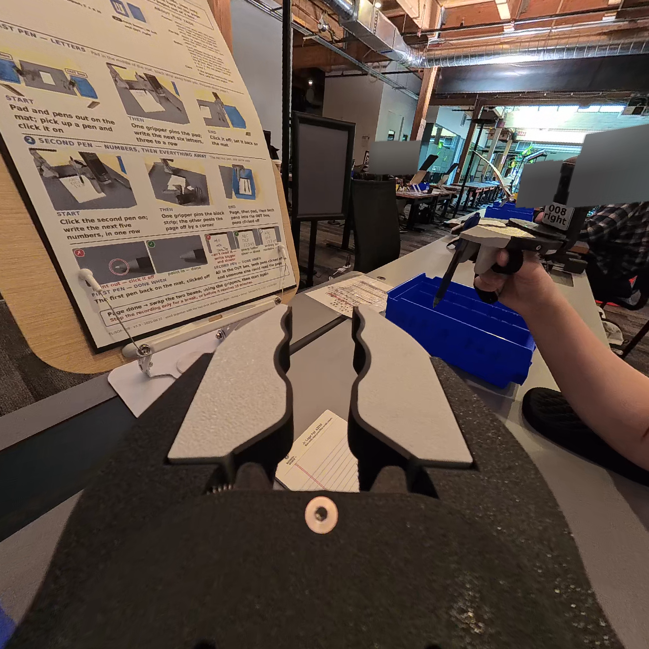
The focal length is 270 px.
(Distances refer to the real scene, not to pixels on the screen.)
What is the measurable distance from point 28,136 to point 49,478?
1.124 ft

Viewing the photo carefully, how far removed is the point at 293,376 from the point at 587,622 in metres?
0.456

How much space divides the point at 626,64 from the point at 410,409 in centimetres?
695.1

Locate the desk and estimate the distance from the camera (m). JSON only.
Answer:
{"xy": [316, 368], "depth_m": 0.508}

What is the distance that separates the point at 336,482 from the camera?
0.331 meters

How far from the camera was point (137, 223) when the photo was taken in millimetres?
294

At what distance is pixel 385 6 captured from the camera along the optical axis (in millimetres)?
4379

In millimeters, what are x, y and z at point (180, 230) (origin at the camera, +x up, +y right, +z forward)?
(112, -173, 326)

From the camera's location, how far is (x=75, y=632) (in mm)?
37

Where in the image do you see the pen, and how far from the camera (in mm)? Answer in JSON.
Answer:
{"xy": [448, 277], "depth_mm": 375}

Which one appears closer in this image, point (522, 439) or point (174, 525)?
point (174, 525)

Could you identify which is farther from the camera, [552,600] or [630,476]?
[630,476]

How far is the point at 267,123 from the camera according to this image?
484.9 centimetres

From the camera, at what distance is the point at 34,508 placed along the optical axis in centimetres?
27.7

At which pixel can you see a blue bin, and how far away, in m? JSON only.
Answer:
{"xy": [463, 333], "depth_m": 0.518}

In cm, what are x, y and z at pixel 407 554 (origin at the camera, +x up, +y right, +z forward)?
(-3.8, 1.4, 4.5)

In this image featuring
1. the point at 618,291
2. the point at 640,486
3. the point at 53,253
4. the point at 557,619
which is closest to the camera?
the point at 557,619

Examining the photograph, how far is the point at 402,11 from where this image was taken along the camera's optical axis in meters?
4.430

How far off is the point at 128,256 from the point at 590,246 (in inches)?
96.26

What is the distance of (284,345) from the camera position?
100 millimetres
